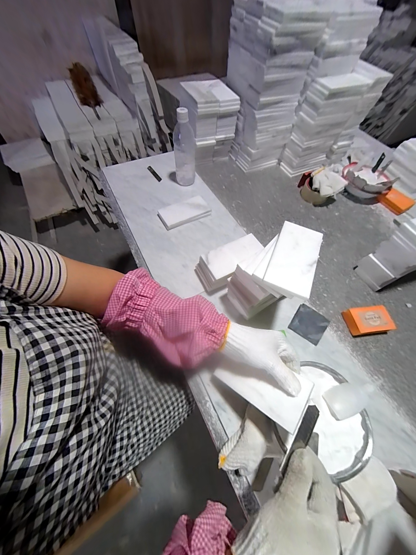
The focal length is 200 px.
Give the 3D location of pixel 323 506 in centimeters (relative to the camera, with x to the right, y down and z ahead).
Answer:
(12.6, 24.9, 21.3)

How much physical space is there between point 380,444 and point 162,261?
1.932 feet

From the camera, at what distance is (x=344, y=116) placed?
66.8cm

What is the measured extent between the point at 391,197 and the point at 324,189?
0.969 ft

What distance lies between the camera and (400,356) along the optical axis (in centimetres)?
45.1

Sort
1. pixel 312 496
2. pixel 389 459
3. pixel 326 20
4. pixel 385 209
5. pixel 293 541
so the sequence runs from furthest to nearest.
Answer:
1. pixel 385 209
2. pixel 326 20
3. pixel 389 459
4. pixel 312 496
5. pixel 293 541

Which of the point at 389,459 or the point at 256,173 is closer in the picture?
the point at 389,459

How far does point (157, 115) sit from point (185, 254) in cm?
142.3

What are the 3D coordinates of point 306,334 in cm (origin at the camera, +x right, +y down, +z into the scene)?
(22.3, 12.9, 44.4)

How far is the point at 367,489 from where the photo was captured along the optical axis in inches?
11.67

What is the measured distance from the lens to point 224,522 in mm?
263

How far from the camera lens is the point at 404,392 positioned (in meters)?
0.414

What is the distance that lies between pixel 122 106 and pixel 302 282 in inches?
78.93

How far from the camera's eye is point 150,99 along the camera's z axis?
53.00 inches

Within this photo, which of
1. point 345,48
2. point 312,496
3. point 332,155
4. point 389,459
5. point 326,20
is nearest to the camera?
point 312,496

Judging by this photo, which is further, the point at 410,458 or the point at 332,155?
the point at 332,155

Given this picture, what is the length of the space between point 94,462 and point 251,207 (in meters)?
0.694

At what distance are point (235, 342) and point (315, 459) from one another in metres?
0.169

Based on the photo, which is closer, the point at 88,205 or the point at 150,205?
the point at 150,205

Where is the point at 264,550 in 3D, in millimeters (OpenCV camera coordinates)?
(56, 272, 195)

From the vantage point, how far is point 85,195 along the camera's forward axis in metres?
1.541

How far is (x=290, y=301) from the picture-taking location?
0.489m

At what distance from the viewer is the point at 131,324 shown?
319 millimetres
